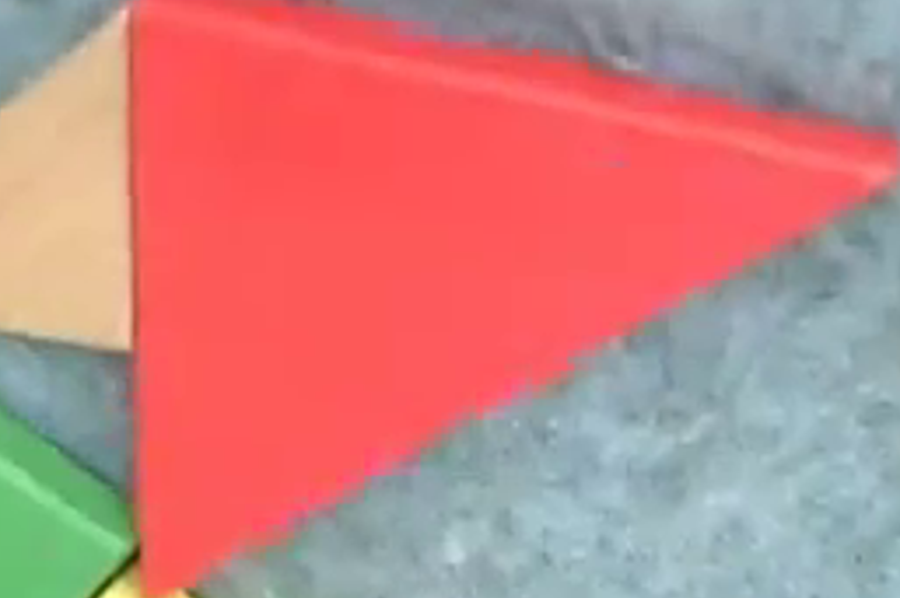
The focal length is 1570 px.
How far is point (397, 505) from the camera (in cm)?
17.5
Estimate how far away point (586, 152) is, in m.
0.145
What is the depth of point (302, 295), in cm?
15.4
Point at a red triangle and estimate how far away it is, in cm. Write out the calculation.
Location: (425, 243)
Opposite edges: (318, 7), (535, 387)
Apparent size = √((535 - 318)² + (387 - 7)²) = 438 px
Actual size ≈ 4.2 cm
Distance = focal length × actual size / apparent size = 1570 × 4.2 / 438 = 15.1 cm
